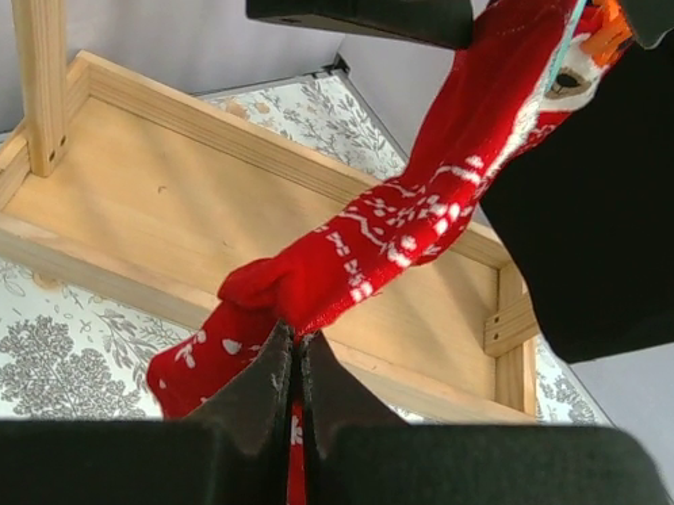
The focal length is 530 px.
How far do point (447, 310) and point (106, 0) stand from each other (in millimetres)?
495

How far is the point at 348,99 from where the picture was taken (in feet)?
2.51

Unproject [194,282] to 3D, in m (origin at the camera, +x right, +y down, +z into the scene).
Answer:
(-0.141, 0.029, 0.516)

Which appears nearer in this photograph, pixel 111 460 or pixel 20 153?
pixel 111 460

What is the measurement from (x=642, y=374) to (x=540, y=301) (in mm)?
267

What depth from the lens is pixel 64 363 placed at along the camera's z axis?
43.6cm

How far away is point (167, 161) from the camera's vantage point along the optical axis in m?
0.58

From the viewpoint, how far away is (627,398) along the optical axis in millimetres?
636

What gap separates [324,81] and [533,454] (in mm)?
777

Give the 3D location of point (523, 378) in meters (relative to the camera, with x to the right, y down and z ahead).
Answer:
(0.192, 0.130, 0.560)

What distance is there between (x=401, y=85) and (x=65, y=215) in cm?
47.8

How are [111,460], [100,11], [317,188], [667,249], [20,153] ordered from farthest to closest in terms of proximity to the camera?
1. [317,188]
2. [100,11]
3. [20,153]
4. [667,249]
5. [111,460]

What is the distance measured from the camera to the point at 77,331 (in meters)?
0.45

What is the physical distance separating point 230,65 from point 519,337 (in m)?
0.50

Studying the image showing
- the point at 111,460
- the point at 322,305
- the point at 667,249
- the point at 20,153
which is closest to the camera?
the point at 111,460

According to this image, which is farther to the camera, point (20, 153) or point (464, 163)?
point (20, 153)

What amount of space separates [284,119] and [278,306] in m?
0.59

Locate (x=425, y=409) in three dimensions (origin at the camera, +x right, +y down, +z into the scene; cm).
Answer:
(8.8, 15.7, 53.6)

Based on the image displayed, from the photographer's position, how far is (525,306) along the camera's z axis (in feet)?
1.92

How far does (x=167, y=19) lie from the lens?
59.0 cm

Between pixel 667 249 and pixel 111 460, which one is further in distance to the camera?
pixel 667 249

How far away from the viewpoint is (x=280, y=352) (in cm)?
11.5

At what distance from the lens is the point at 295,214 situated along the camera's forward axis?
61.0cm
